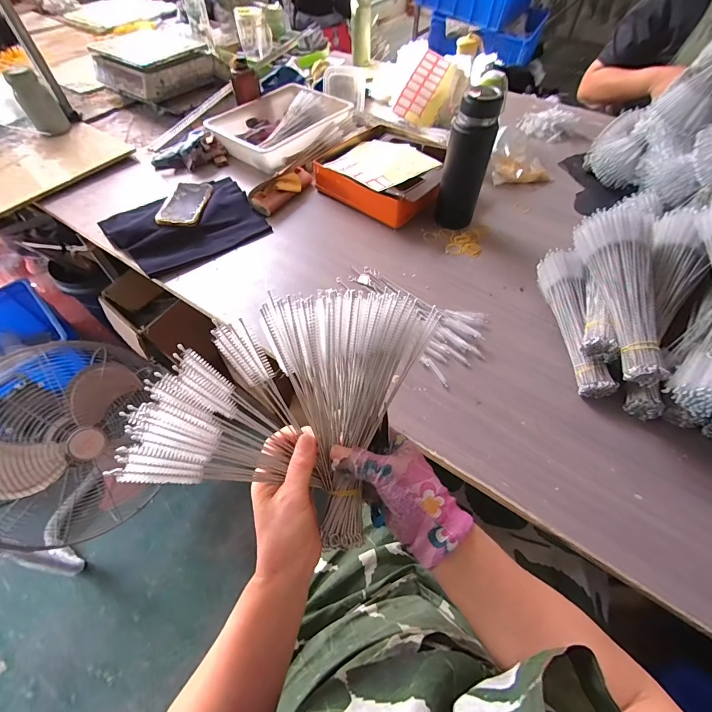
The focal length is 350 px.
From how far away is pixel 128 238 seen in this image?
68.7 centimetres

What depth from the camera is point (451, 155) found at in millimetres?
659

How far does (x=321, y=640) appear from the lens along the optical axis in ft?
1.309

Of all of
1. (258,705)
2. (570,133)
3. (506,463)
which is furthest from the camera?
(570,133)

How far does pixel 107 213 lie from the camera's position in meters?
0.763

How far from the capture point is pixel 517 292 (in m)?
0.645

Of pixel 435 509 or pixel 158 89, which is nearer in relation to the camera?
pixel 435 509

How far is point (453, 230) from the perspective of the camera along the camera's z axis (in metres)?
0.740

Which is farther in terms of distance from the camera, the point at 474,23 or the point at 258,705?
the point at 474,23

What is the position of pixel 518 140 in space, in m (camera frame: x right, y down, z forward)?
(0.403, -0.533, 0.869)

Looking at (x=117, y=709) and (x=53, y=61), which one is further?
(x=53, y=61)

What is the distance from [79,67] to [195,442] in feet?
5.274

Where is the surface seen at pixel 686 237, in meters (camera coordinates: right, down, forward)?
(0.467, -0.167, 0.497)

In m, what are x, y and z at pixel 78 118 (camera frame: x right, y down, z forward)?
(-0.759, -0.649, 0.960)

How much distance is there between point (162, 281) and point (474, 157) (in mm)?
623

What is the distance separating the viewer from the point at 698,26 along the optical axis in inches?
38.01

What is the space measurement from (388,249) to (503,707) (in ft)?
2.155

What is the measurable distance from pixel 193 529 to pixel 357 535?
94.0 cm

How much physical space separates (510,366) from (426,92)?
0.818m

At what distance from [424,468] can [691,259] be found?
50.9 cm

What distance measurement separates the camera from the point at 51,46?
131.7 cm

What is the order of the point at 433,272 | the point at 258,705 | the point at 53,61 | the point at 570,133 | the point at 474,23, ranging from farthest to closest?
the point at 474,23
the point at 53,61
the point at 570,133
the point at 433,272
the point at 258,705

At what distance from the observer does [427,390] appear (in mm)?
529
